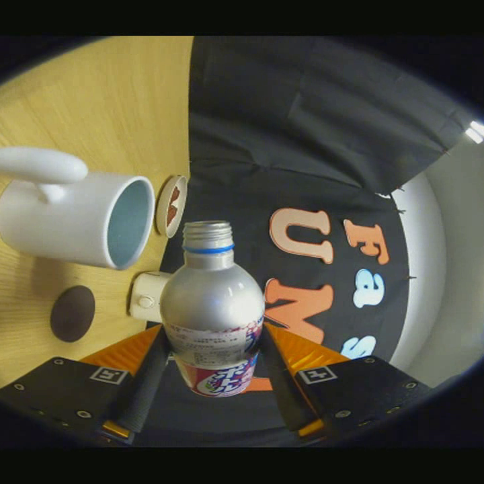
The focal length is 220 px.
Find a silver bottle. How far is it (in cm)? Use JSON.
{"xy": [213, 305], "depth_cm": 10.6}
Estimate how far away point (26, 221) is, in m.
0.091
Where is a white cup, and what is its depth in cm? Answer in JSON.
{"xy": [68, 218], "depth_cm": 9.3}
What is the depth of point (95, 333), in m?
0.292
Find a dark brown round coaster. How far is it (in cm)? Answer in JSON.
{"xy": [72, 313], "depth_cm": 22.1}
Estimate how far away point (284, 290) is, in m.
0.637
